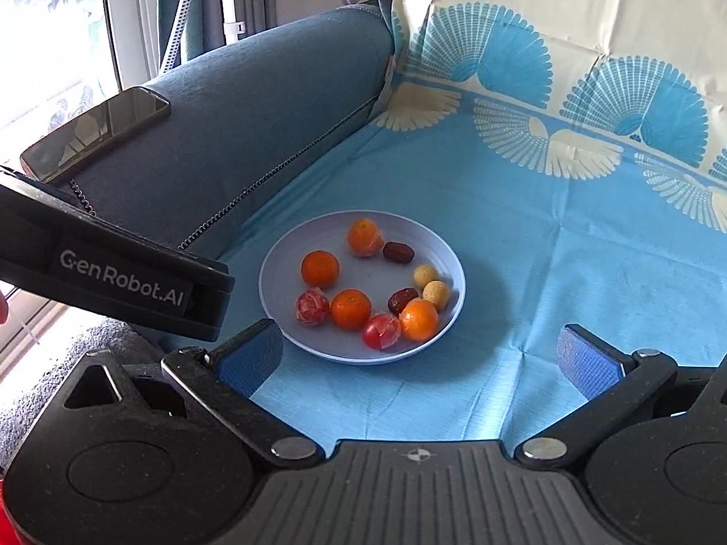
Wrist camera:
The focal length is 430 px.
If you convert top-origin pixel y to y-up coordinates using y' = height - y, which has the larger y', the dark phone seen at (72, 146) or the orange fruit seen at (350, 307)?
the dark phone
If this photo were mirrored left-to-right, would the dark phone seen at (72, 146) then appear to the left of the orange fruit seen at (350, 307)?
no
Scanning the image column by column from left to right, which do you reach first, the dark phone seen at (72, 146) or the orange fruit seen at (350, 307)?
the dark phone
